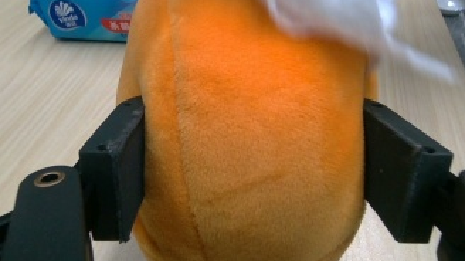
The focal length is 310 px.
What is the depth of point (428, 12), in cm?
28.6
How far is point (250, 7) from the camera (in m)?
0.08
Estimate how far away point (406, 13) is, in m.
0.29
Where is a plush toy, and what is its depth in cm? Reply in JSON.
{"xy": [253, 92], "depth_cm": 7.7}
